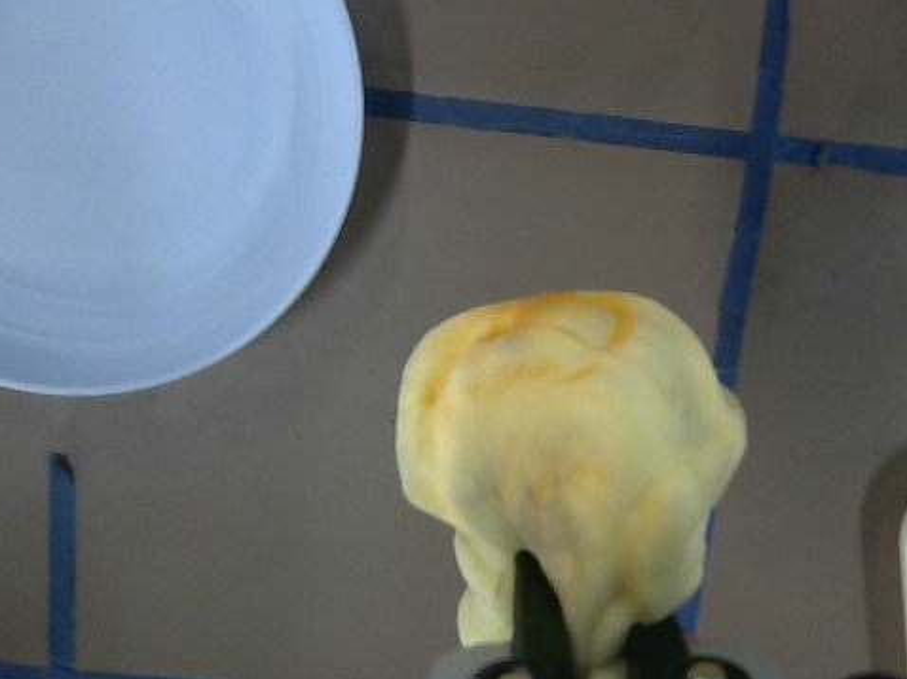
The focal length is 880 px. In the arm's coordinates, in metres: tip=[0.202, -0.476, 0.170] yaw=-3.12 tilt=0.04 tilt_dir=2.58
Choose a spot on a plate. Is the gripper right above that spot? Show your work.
Plate: pixel (139, 107)
Spot straight below the gripper: (584, 605)
Gap right in the picture ≈ -0.137 m
Gap up in the picture ≈ 0.104 m
Picture right, in the arm's axes = (cos(yaw), sin(yaw)) = (cos(-3.12), sin(-3.12)) = (-1.000, -0.022)
Picture up, in the arm's axes = (-sin(yaw), cos(yaw)) = (0.022, -1.000)
Move = gap right × picture right + gap up × picture up = -0.137 × (-1.000, -0.022) + 0.104 × (0.022, -1.000) = (0.139, -0.101) m
New position = tip + move = (0.202, -0.476) + (0.139, -0.101) = (0.341, -0.577) m
Distance to move = √(0.139² + (-0.101)²) = 0.172 m
Lined up (within 0.02 m)? 0.172 ≥ 0.02, so no
